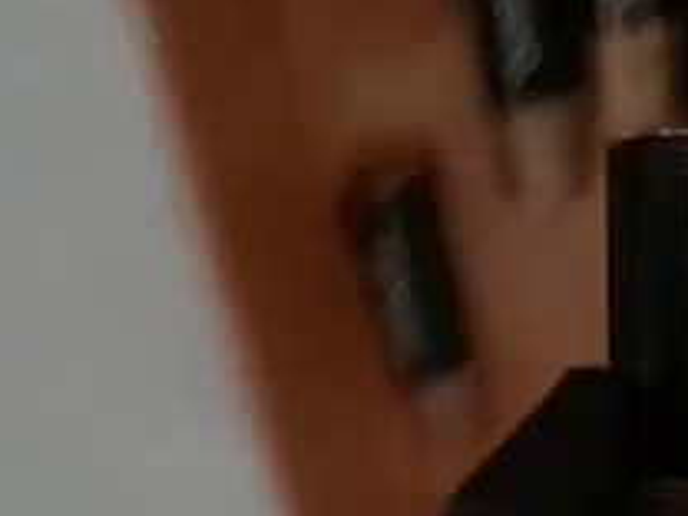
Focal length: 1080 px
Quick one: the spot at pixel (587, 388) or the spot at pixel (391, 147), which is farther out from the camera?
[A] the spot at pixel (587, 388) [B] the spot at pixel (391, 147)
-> [B]
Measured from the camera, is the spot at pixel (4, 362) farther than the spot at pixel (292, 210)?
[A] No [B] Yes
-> [B]
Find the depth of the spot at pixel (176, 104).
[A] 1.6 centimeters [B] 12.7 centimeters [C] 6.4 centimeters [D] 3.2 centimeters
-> [B]
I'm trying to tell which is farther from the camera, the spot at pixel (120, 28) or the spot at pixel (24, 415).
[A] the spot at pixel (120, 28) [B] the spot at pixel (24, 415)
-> [B]
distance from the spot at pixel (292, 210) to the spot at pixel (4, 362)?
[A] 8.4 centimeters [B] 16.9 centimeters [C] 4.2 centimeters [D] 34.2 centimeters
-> [A]
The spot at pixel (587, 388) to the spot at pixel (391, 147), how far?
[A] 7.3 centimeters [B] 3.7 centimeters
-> [A]
